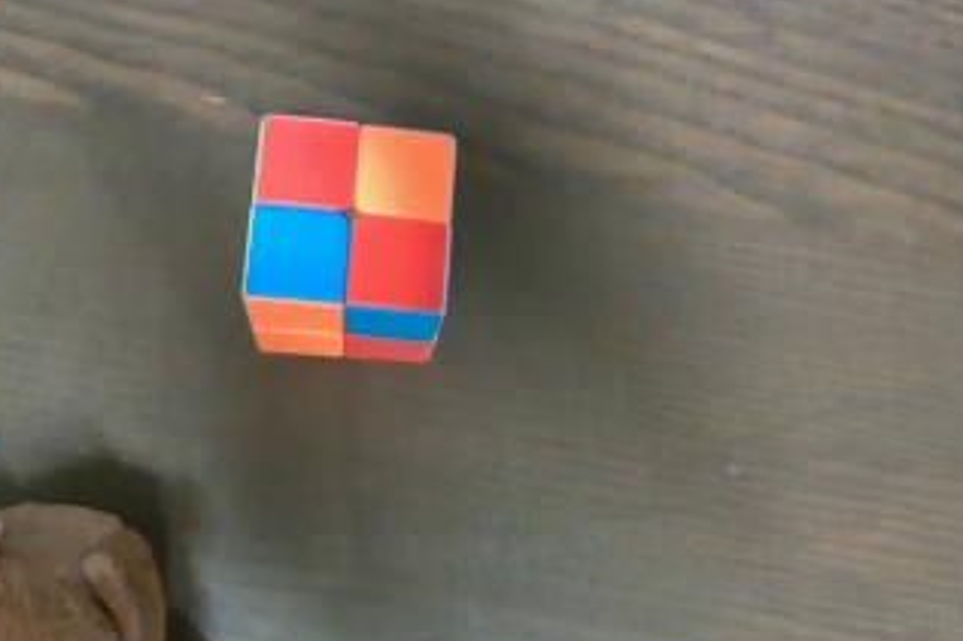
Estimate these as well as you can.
Prompt: What's the spatial distance between the brown furry plush toy at x=7, y=615 and the cube at x=344, y=268 (mm)? Answer in JSON.
Response: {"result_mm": 108}

Prompt: Need the farther of the brown furry plush toy at x=7, y=615 and the cube at x=344, y=268 from the camera. Answer in JSON.
Response: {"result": "cube"}

Prompt: I'm curious how wide the cube at x=344, y=268 is. [mm] Answer in JSON.
Response: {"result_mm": 48}

